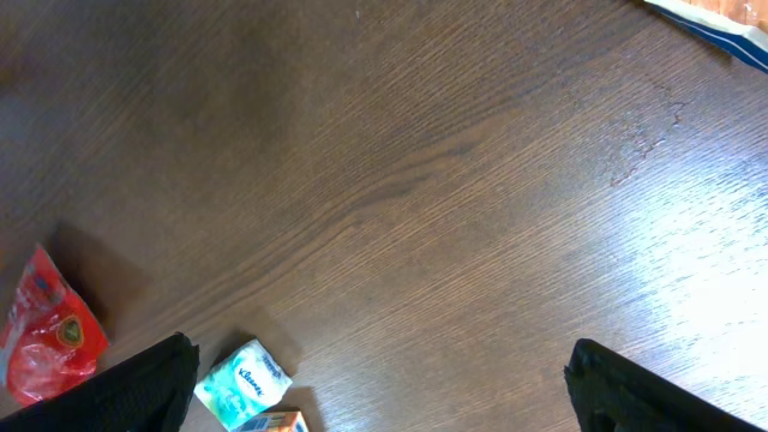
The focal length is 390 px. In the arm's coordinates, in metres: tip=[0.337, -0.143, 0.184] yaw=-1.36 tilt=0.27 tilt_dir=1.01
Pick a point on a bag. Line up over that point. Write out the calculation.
Bag: at (54, 343)
Going straight down, the gripper lands at: (434, 200)
Gap right in the picture ≈ -0.326 m
Gap up in the picture ≈ -0.137 m
Picture right, in the arm's axes = (cos(yaw), sin(yaw)) = (cos(-1.36), sin(-1.36)) = (0.209, -0.978)
Picture up, in the arm's axes = (-sin(yaw), cos(yaw)) = (0.978, 0.209)
Move = gap right × picture right + gap up × picture up = -0.326 × (0.209, -0.978) + (-0.137) × (0.978, 0.209) = (-0.202, 0.290) m
New position = tip + move = (0.337, -0.143) + (-0.202, 0.290) = (0.135, 0.147) m
Distance to move = √((-0.202)² + 0.290²) = 0.353 m
Lined up before the move (within 0.02 m)? 0.353 ≥ 0.02, so no
